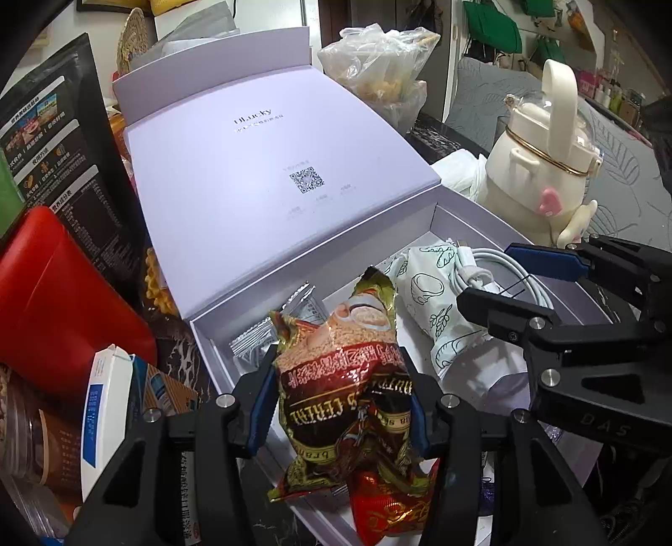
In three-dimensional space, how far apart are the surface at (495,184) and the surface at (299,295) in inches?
Approximately 7.0 inches.

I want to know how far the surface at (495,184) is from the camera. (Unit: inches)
The surface at (495,184) sits about 6.6 inches away.

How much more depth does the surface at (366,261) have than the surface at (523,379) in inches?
3.1 inches.

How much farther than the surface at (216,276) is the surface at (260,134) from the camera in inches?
It's 1.5 inches farther away.

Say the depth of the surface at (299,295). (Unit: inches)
Estimated at 6.3 inches.

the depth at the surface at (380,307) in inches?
It's about 4.2 inches away.

